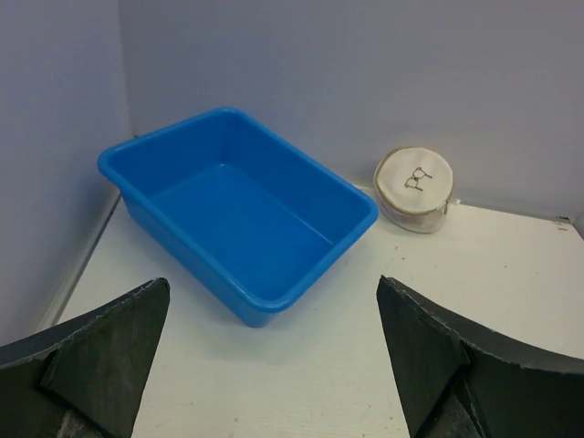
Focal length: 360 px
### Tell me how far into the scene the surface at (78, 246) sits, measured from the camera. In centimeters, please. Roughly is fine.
It's about 59 cm away.

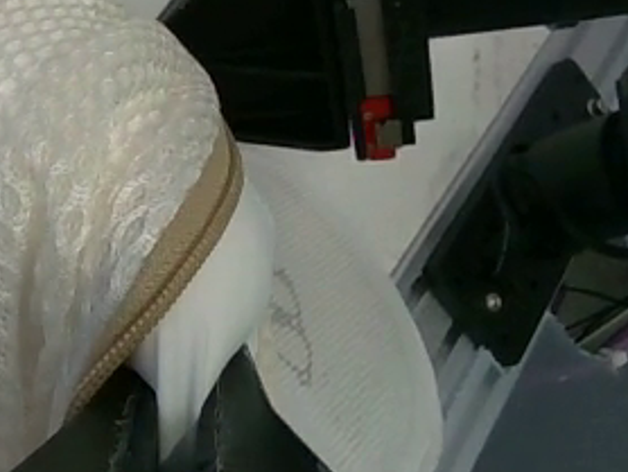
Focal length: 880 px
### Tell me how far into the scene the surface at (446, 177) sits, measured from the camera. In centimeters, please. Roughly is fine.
It's about 47 cm away.

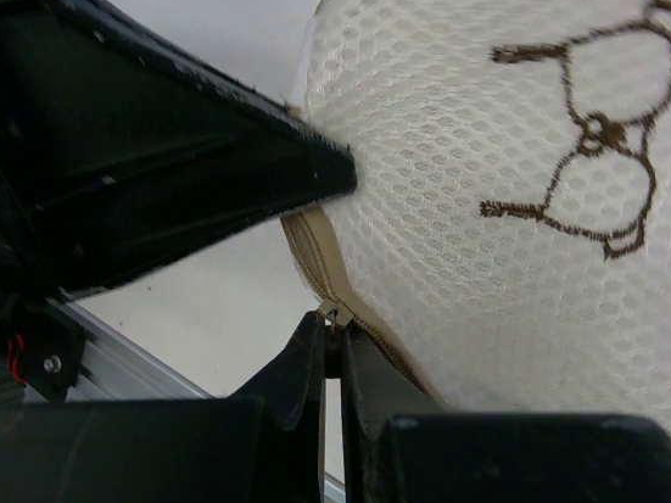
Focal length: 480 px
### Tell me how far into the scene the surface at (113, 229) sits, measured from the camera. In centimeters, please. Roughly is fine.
It's about 12 cm away.

